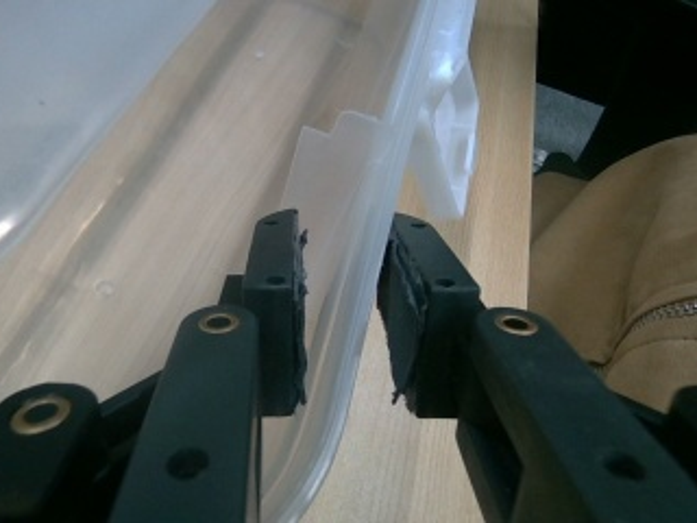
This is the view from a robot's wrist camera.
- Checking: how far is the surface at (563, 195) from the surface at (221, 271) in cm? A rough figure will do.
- Approximately 24 centimeters.
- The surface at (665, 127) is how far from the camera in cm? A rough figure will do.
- Approximately 39 centimeters.
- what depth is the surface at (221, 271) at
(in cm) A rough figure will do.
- Approximately 19 centimeters.
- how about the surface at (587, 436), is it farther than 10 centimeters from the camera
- No.
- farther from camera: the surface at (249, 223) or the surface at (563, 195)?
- The surface at (563, 195).
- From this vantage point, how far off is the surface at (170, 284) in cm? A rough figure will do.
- Approximately 18 centimeters.
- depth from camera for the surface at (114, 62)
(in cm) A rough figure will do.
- Approximately 23 centimeters.
